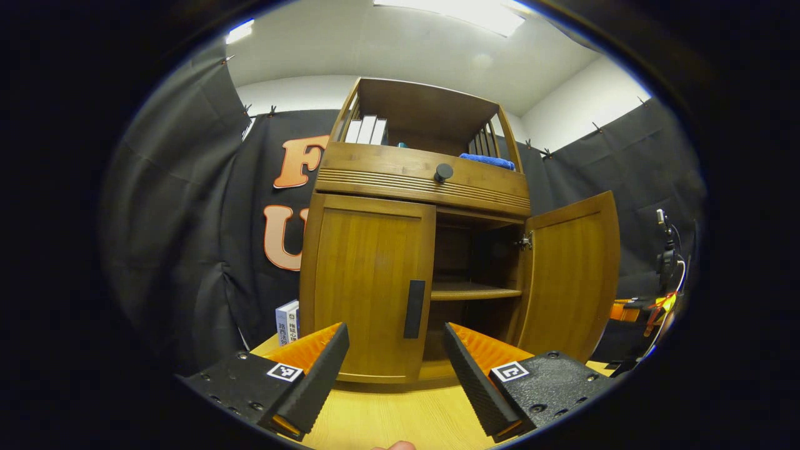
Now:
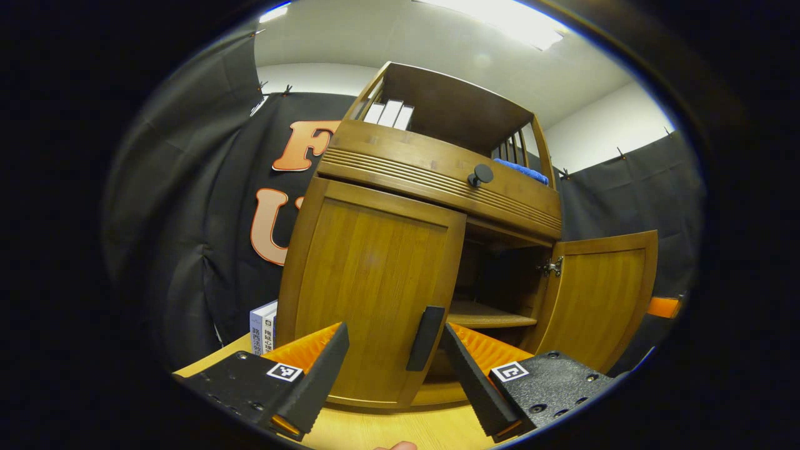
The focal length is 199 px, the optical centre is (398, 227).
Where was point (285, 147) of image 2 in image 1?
[282, 166]
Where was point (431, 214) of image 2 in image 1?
[407, 209]
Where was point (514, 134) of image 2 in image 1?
[484, 126]
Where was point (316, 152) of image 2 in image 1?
[311, 167]
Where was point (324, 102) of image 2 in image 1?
[309, 118]
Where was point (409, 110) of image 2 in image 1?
[382, 122]
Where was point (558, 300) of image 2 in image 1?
[536, 270]
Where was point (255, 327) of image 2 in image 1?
[281, 322]
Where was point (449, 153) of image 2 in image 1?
[416, 158]
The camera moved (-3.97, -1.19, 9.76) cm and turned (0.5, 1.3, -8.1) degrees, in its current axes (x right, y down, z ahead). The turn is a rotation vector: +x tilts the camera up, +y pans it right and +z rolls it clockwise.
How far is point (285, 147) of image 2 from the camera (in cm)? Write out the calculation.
In image 1: (282, 166)
Lens distortion: too large to triangulate
Estimated depth ≈ 68.7 cm
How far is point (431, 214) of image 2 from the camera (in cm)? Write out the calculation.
In image 1: (407, 209)
Lens distortion: small
Without the rotation = (407, 209) rotated by (-0.5, -1.3, 8.1) degrees = (405, 212)
Parallax in x = 405 - 431 = -26 px
Pixels from centre = 405 - 398 = 7 px
Depth = (focal length × move right - pixels from centre × move ahead) / parallax = (199 × (-3.97) - 7 × 9.76) / (-26) = (-790.03 - 68.32) / (-26) = -858.35 / (-26) = 33.0 cm
